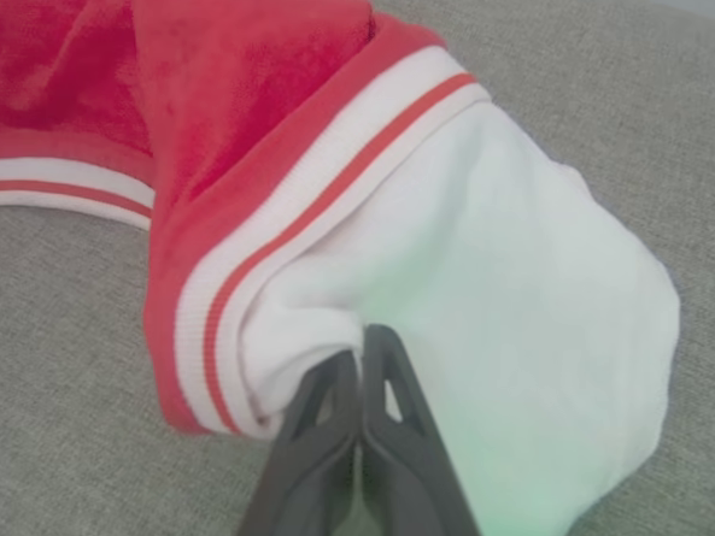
Operator: hey which is further back, pixel [684, 265] or pixel [558, 295]
Robot: Pixel [684, 265]
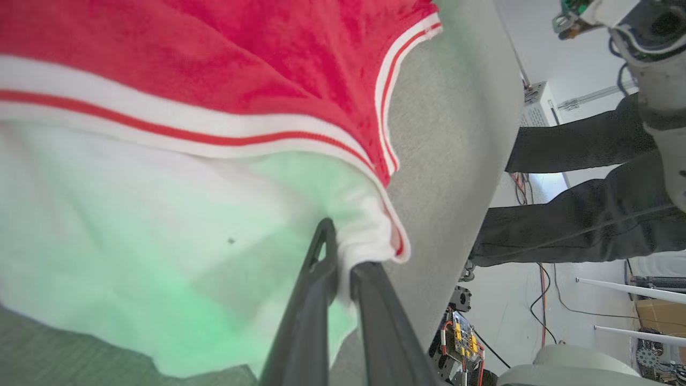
Operator: hey which is further back, pixel [414, 95] or pixel [148, 371]
Robot: Pixel [414, 95]
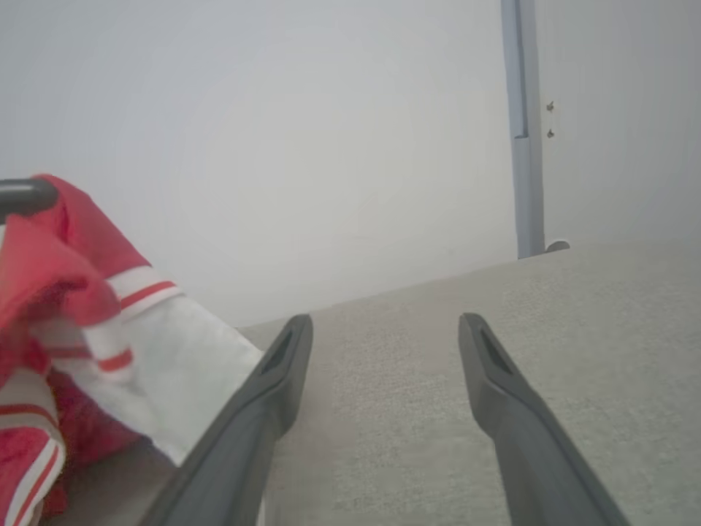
Operator: hey which is further back, pixel [332, 375] or pixel [555, 101]
Robot: Pixel [555, 101]
